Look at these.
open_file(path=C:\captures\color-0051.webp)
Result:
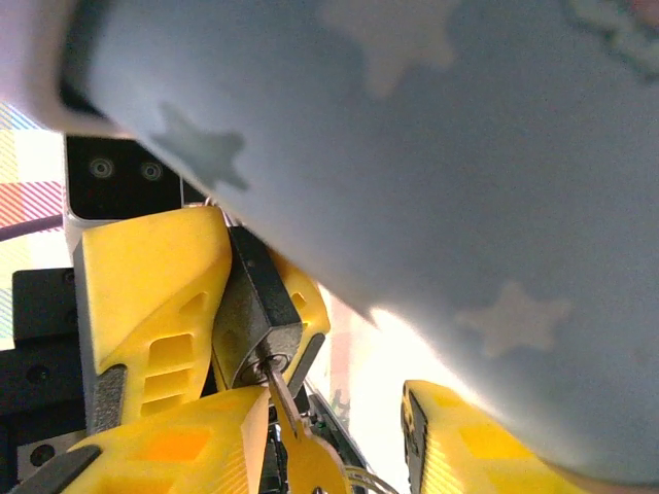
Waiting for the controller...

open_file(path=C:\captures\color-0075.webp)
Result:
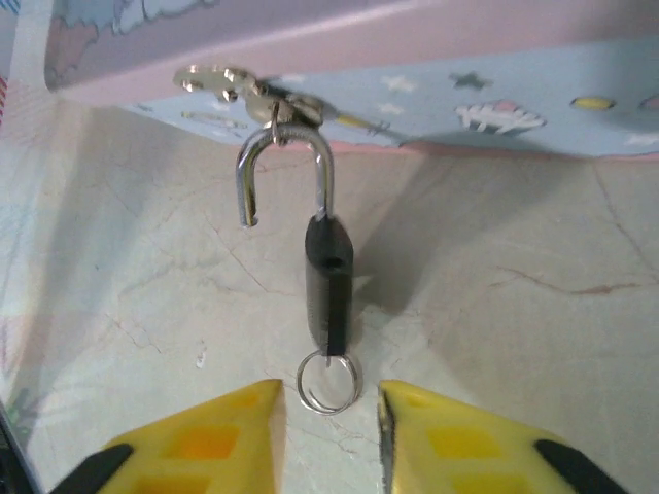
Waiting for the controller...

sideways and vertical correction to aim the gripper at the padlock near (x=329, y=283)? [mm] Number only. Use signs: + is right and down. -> (-1, -20)
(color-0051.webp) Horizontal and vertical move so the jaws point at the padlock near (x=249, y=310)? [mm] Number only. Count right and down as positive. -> (-16, -26)
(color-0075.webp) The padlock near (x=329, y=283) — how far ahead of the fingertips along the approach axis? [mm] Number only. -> 19
